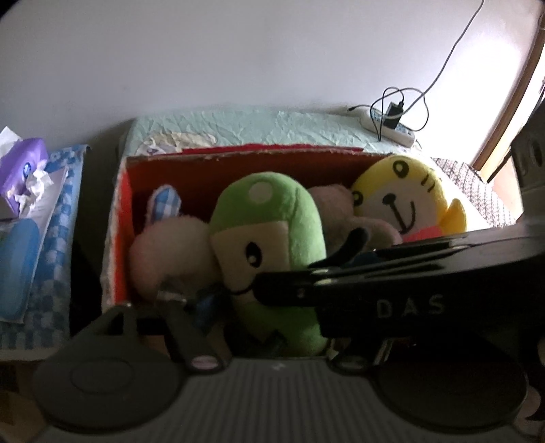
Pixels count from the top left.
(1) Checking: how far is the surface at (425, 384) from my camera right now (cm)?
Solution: 4.6 cm
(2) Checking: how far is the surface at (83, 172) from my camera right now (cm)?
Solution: 46.5 cm
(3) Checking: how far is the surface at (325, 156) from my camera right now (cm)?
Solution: 23.1 cm
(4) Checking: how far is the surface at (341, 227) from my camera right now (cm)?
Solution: 19.2 cm
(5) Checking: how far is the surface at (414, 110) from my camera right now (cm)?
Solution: 72.4 cm
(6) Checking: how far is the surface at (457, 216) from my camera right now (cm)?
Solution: 18.8 cm
